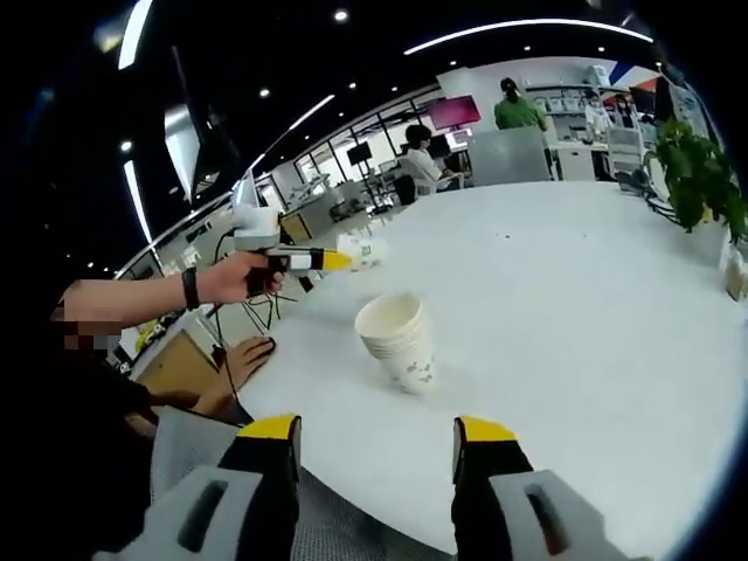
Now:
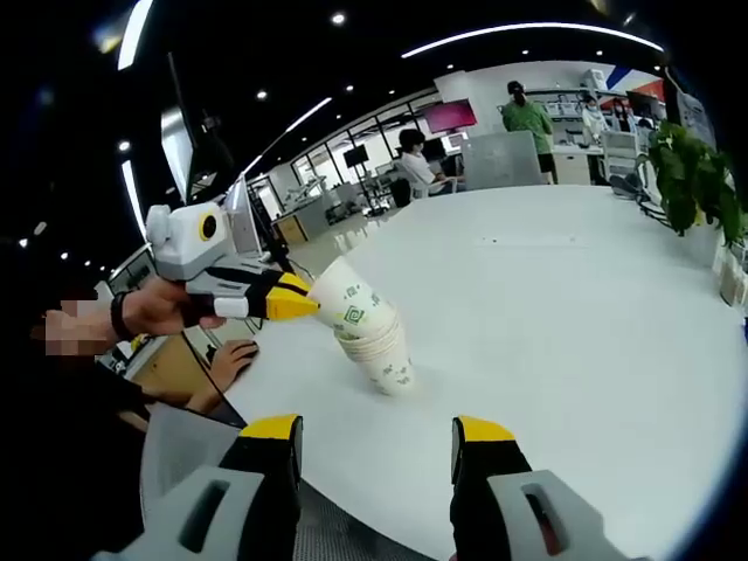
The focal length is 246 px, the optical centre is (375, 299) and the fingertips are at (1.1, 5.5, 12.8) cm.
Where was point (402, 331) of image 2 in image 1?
[427, 327]
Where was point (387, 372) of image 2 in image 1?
[411, 370]
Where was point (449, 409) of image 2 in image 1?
[460, 409]
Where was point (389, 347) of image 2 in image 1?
[414, 344]
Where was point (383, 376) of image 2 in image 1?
[407, 374]
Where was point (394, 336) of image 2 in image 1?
[419, 332]
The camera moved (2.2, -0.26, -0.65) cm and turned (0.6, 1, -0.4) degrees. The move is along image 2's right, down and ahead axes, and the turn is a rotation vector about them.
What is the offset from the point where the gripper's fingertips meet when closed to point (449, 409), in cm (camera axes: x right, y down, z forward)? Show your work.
Match in image 1: (460, 409)
Lens distortion: too large to triangulate
Depth by eye ≈ 25.1 cm
Right of the camera ≈ 8.3 cm
Down from the camera ≈ 12.5 cm
From the fingertips = (right, down, depth) - fingertips = (8.3, 12.5, 25.1) - (1.1, 5.5, 12.8) = (7.2, 7.0, 12.3) cm
Would the fingertips close on that exact spot? no
